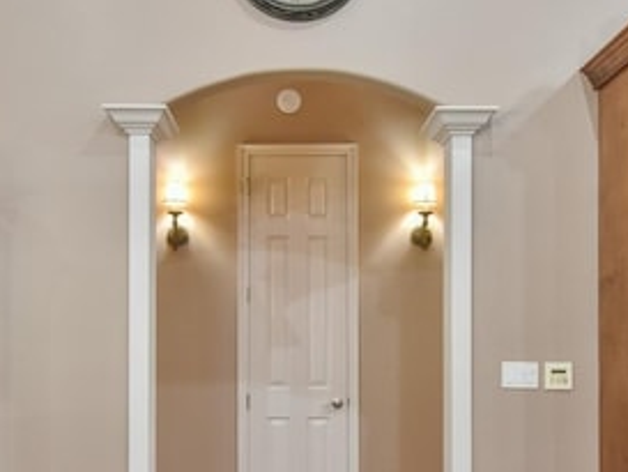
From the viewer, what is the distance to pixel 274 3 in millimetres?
3492

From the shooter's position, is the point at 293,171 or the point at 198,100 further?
the point at 293,171

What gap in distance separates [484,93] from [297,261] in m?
1.75

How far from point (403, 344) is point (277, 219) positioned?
45.0 inches

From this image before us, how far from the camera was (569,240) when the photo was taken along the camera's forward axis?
346 cm

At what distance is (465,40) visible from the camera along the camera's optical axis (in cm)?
357

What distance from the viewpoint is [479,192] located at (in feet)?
11.4

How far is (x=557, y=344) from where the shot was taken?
339 cm

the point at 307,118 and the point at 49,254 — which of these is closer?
the point at 49,254

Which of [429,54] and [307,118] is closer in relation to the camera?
[429,54]

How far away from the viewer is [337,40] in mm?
3526

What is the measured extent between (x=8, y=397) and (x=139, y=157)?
1.22m

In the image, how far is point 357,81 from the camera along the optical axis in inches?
140

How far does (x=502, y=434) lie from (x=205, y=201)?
8.00 feet

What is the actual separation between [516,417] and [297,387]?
1721mm

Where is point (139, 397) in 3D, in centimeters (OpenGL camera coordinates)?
(-78, -72, -323)

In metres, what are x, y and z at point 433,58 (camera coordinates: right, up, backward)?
(0.54, 0.79, -3.55)

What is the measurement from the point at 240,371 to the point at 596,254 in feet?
7.54

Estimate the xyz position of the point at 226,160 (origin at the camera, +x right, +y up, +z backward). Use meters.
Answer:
(-0.57, 0.47, -4.87)

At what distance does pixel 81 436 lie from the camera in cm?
321

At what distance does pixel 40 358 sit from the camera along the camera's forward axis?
3247 mm
